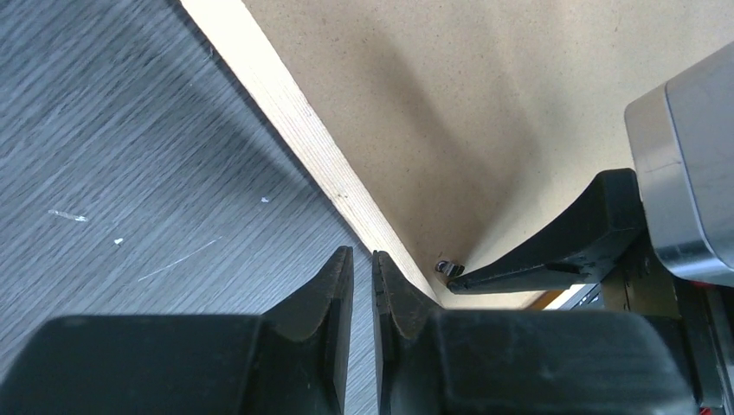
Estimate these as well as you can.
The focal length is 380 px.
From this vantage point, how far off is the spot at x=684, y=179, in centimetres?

6.9 cm.

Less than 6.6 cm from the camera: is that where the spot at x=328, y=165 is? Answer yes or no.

No.

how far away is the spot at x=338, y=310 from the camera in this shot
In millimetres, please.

87 mm.

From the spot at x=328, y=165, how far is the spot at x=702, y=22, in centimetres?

24.3 cm.

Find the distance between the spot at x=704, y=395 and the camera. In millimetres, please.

95 mm.

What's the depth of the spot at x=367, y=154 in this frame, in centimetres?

16.0 cm.

